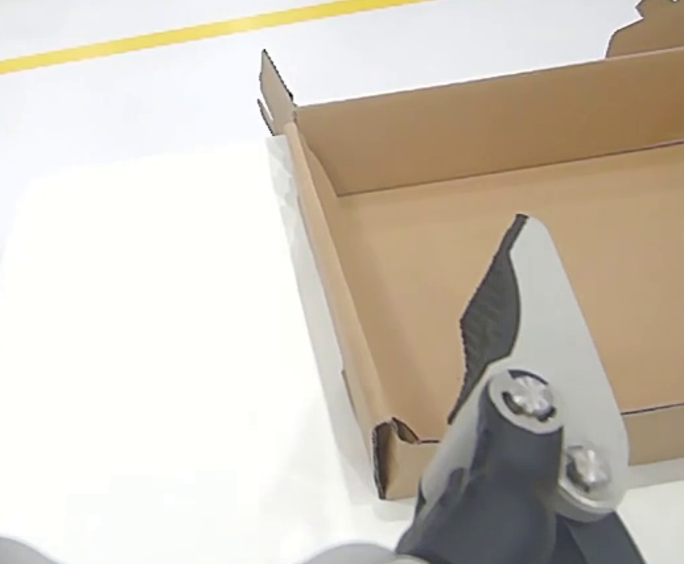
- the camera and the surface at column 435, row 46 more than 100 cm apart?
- Yes
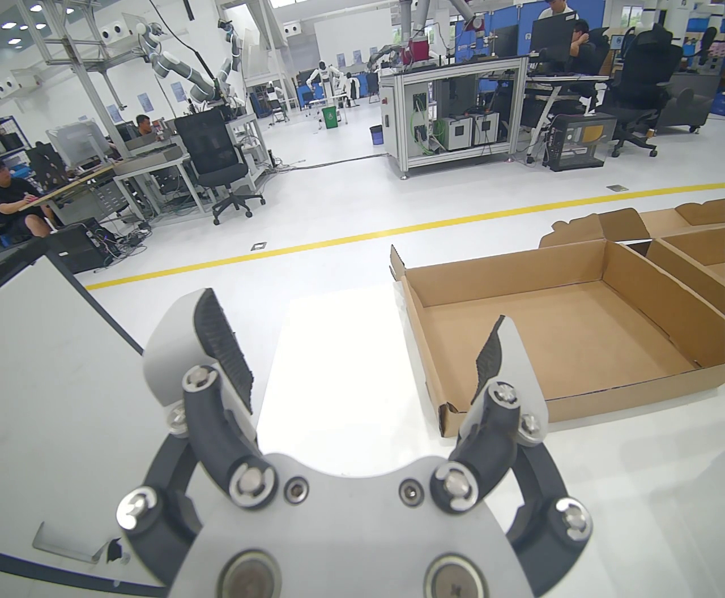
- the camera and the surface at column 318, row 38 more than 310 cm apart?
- Yes
